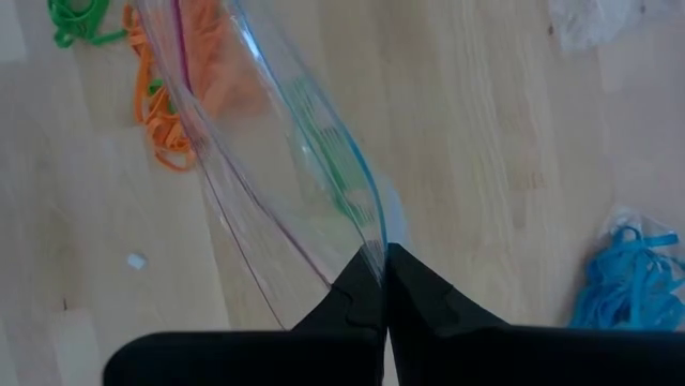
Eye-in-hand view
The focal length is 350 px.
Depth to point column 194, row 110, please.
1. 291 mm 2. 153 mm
1
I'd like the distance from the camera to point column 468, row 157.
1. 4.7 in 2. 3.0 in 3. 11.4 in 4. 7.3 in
3
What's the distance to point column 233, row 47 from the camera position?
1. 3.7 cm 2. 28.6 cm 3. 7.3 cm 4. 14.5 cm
2
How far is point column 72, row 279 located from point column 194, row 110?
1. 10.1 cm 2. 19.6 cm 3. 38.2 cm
2
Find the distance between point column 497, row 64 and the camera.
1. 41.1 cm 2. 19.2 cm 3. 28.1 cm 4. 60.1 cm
3
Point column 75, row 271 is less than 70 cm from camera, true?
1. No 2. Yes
2
